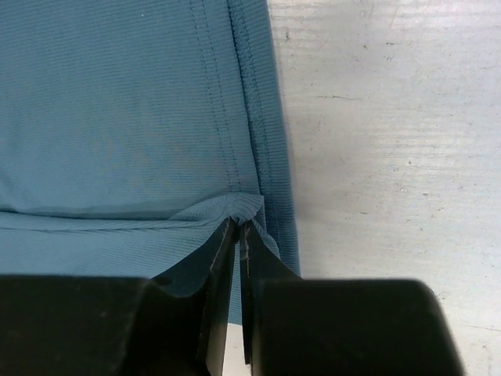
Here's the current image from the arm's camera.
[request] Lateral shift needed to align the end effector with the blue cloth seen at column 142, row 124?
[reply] 52mm to the left
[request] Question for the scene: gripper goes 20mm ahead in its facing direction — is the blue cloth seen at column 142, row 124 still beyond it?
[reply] Yes
